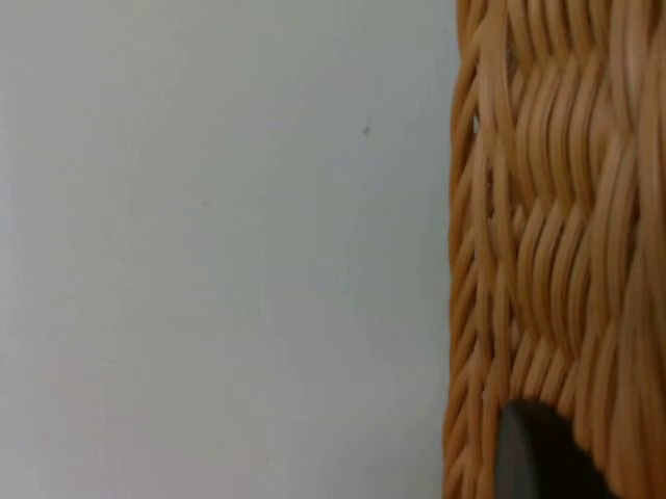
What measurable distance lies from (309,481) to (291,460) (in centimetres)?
1.1

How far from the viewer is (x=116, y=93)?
18.1cm

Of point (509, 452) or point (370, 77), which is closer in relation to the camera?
point (509, 452)

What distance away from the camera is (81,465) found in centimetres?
18.3

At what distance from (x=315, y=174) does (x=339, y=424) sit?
8.9 centimetres

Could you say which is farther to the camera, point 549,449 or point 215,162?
point 215,162

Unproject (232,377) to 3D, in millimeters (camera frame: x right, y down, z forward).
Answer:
(-33, 37, 204)

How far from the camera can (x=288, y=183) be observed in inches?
8.33

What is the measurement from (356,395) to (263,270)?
0.059 meters

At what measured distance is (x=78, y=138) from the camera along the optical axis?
17.7cm

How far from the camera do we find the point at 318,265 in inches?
8.62

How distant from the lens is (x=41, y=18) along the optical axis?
0.170 metres

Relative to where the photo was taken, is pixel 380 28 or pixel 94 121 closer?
pixel 94 121

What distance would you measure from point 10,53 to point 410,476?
0.625 feet

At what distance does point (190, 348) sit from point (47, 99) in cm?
8.1

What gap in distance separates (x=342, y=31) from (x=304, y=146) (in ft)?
0.137

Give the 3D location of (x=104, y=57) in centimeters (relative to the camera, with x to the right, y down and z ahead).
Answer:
(-6.5, -5.7, 17.9)

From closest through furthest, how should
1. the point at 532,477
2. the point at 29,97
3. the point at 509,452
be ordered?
1. the point at 532,477
2. the point at 509,452
3. the point at 29,97

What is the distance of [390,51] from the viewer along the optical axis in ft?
0.749

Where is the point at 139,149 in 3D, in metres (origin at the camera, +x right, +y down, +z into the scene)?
(-0.057, -0.032, 0.185)

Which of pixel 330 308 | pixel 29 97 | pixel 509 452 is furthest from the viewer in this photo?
pixel 330 308

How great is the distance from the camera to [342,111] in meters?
0.220

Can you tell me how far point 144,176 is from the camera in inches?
7.34
